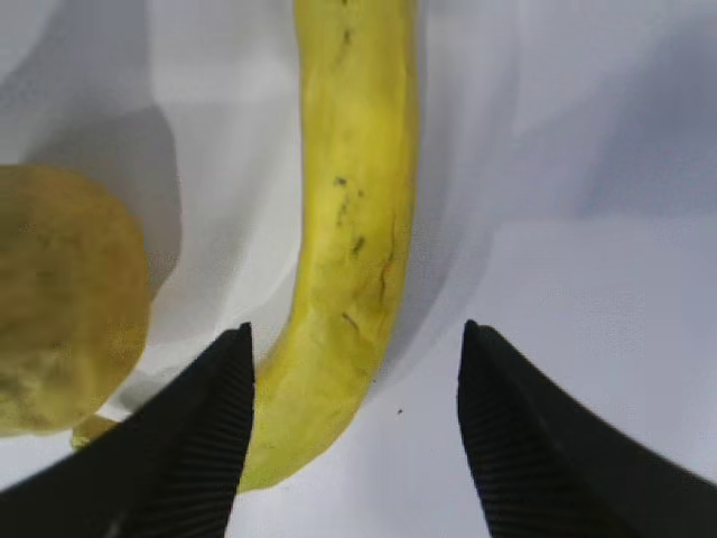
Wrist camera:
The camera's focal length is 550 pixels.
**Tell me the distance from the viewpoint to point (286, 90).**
The depth is 6.7 inches.

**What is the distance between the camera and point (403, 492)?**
Depth: 8.5 inches.

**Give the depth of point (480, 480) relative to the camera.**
Approximately 4.3 inches.

